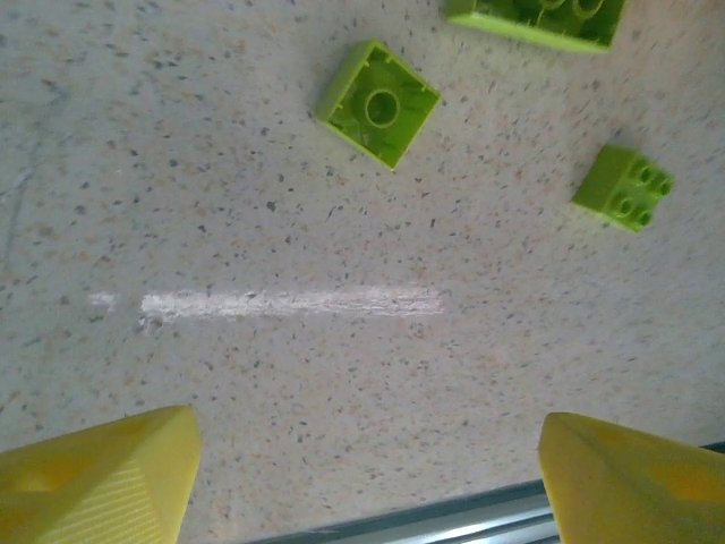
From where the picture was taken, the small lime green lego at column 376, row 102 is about 16 cm away.
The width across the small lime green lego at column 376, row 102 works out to 4 cm.
